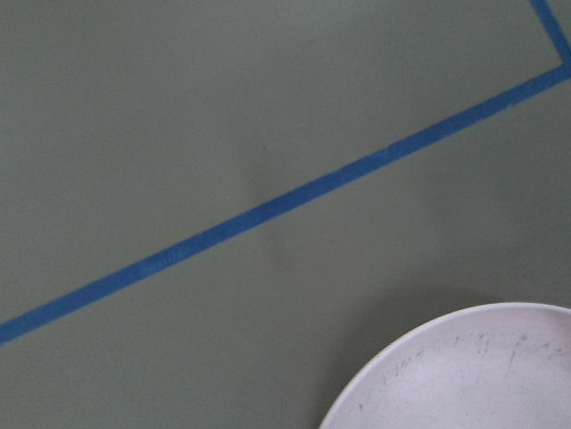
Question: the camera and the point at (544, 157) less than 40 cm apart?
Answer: yes

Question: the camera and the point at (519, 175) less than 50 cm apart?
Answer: yes

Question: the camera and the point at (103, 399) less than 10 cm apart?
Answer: no

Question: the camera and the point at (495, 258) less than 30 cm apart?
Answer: yes

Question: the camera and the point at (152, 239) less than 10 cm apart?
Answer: no

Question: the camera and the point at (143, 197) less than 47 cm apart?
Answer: yes

